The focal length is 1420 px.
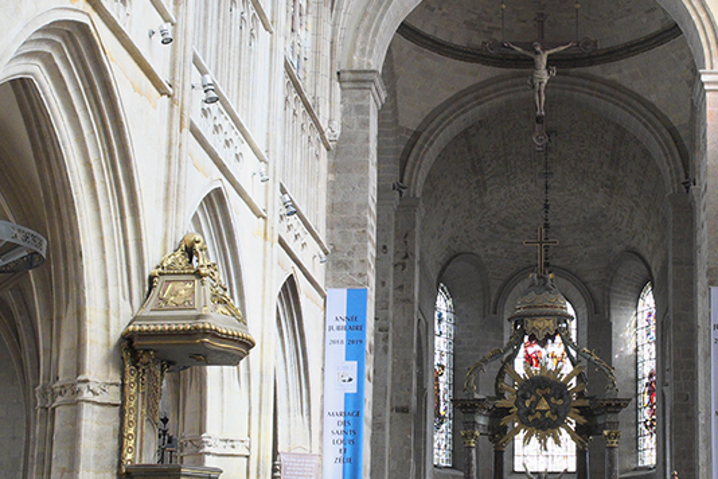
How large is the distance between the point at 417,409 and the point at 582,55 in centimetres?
1168

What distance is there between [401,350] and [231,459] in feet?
63.6

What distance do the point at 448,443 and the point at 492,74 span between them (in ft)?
47.0

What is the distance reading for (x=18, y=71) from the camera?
47.5 ft

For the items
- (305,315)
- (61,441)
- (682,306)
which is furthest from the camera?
(682,306)

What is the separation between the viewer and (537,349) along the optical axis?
43.7 meters

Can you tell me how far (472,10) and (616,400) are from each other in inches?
453

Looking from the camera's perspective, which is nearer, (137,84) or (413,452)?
(137,84)

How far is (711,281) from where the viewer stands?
94.4 ft

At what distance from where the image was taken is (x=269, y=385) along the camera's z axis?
22.7 m

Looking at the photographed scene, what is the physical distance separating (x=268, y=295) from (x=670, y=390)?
18.8 metres

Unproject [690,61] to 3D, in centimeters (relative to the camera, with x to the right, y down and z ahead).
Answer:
(871, -470, 3684)

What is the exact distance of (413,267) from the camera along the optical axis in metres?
40.2

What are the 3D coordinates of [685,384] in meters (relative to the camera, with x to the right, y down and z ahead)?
(8.79, 3.91, 37.86)

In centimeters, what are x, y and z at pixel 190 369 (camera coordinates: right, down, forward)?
(-234, 182, 2031)

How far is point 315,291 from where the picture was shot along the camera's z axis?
28.5m

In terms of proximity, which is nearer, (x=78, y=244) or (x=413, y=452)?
(x=78, y=244)

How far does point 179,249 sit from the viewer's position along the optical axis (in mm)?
17085

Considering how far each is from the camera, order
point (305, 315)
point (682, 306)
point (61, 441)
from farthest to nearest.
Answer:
point (682, 306)
point (305, 315)
point (61, 441)

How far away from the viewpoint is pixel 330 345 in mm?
28845

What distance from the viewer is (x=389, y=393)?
35.8 metres

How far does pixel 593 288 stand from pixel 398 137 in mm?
12053

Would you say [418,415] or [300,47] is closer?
[300,47]
